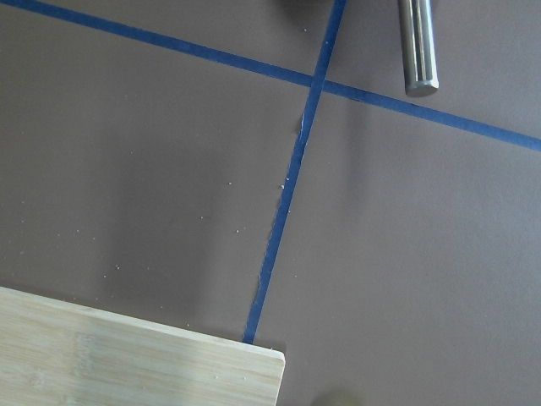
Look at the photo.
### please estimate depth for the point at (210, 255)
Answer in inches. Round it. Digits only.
14

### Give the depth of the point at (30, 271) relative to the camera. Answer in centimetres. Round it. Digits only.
35

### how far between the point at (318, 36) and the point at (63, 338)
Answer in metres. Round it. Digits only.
0.34

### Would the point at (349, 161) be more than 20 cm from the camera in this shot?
Yes

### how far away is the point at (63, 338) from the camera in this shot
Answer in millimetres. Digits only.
336

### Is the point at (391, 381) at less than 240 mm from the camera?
No

